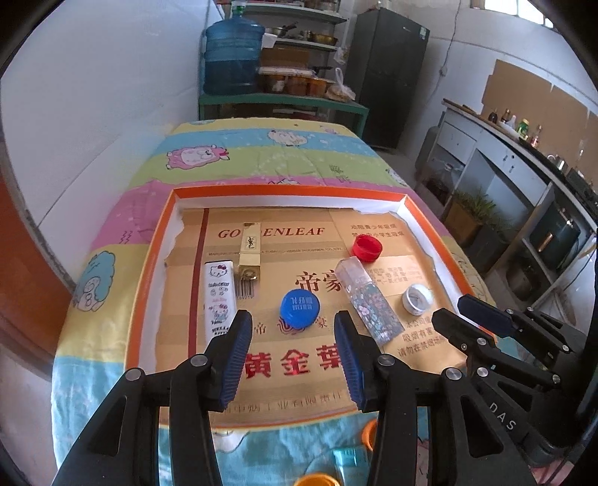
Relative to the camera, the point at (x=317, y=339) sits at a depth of 6.6 inches.
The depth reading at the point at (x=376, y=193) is 10.9 inches.
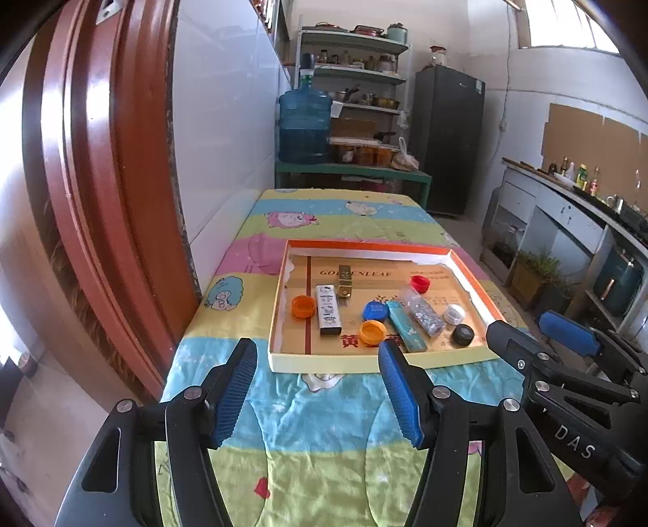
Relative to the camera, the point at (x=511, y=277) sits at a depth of 47.6 inches.
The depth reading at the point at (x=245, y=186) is 22.1 inches.
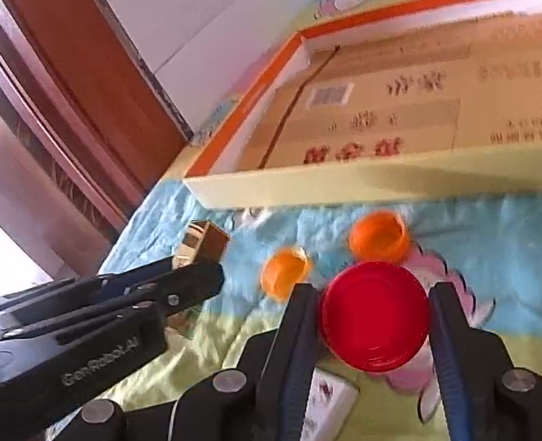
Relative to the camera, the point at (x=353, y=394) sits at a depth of 7.0 inches.
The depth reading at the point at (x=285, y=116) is 14.5 inches.
